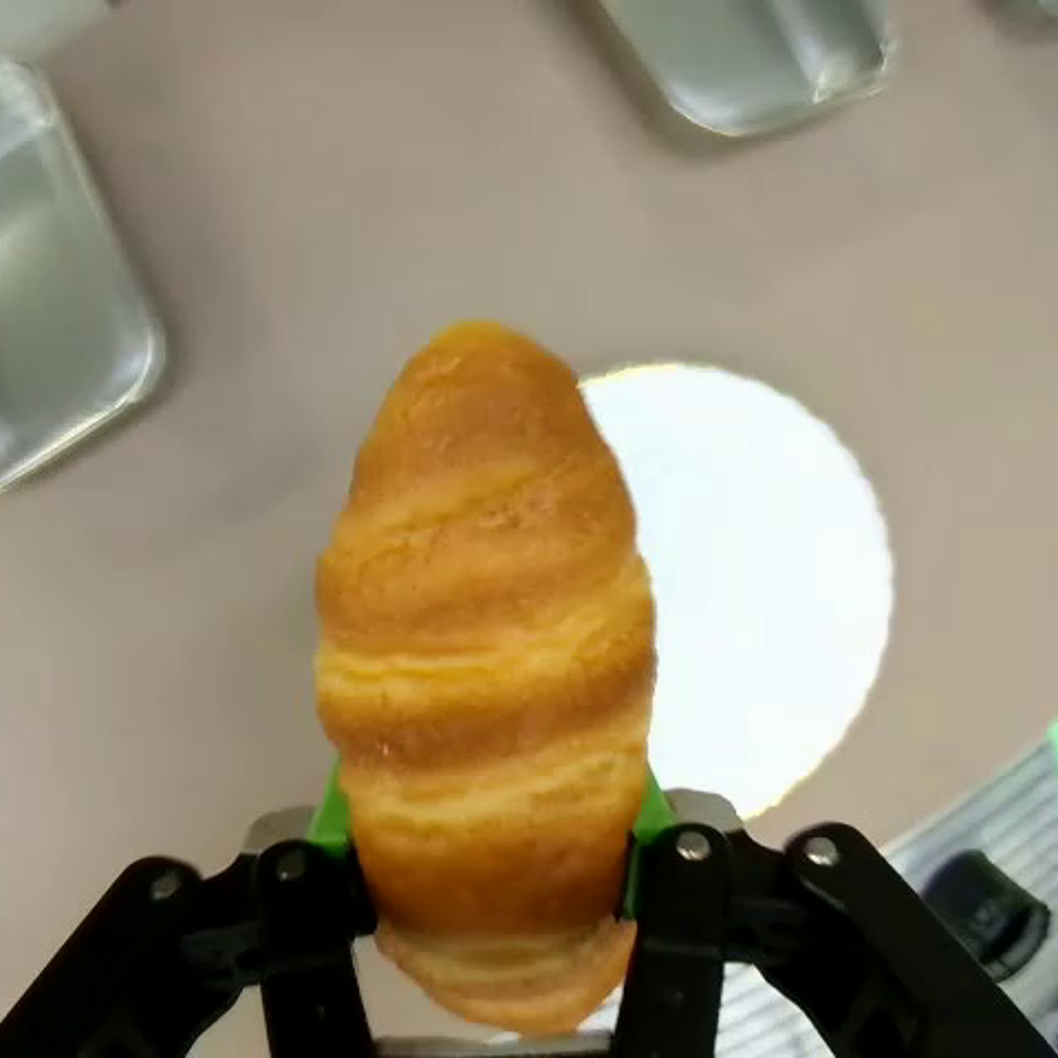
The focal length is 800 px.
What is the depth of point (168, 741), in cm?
38.0
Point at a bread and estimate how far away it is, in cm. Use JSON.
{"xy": [486, 651], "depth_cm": 10.4}
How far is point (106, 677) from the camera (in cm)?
37.5
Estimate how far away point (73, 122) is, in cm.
33.2
